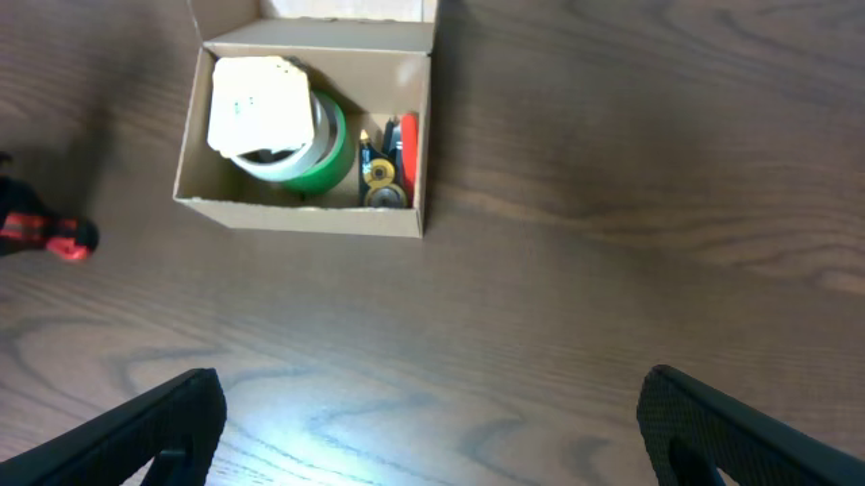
The green roll at column 319, row 180 remains still. In the picture, must the box at column 365, row 54 travel down or up to get to it?
Answer: down
Quick check: is the end effector to the left of the box at column 365, row 54? Write 1 for yes and 0 for no.
Answer: 0
In this photo, is the green roll at column 319, row 180 on the right or the left side of the gripper?
Answer: left
is the tape roll at column 284, row 169 left of my fingertips? Write 1 for yes and 0 for no.
Answer: 1
Using the box at column 365, row 54 as the anchor, which vertical direction in the image is the tape roll at column 284, row 169? Answer up or down.
Answer: down
